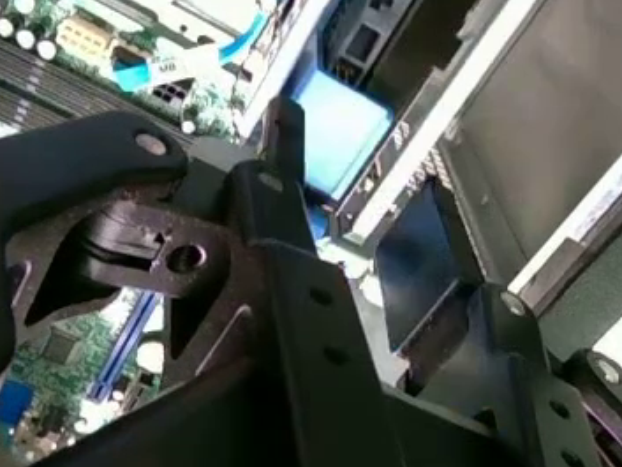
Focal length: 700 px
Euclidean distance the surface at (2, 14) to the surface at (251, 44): 11.6 centimeters
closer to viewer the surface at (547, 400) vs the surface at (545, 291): the surface at (547, 400)
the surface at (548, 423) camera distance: 9.2 centimeters
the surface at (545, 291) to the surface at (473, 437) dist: 9.0 centimeters
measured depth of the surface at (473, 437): 9.3 centimeters
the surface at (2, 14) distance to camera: 28.5 centimeters
